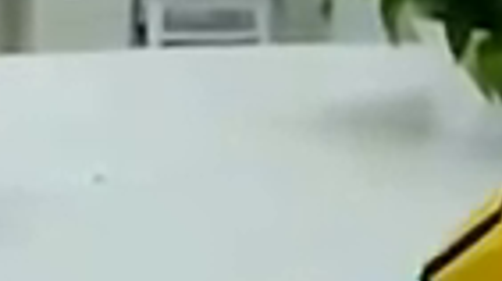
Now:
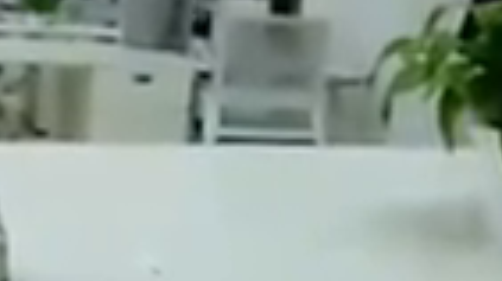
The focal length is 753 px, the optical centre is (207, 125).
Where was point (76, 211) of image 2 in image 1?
[20, 123]
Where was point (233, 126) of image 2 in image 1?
[176, 29]
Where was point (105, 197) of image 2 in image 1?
[45, 107]
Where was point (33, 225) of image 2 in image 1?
out of view
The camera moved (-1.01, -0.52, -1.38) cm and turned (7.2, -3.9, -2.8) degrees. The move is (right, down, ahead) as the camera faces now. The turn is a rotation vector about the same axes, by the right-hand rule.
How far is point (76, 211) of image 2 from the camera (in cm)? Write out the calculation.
Match in image 1: (20, 123)
Lens distortion: small
Corrected for the turn = (20, 123) rotated by (-7.2, 3.9, 2.8) degrees = (71, 210)
Shift in x = 71 - 76 = -5 px, too small to triangulate
Depth: about 80.9 cm
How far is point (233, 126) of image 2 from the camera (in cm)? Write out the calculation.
Match in image 1: (176, 29)
Lens distortion: small
Corrected for the turn = (176, 29) rotated by (-7.2, 3.9, 2.8) degrees = (230, 124)
Shift in x = 230 - 233 = -3 px, too small to triangulate
Depth: about 319.6 cm
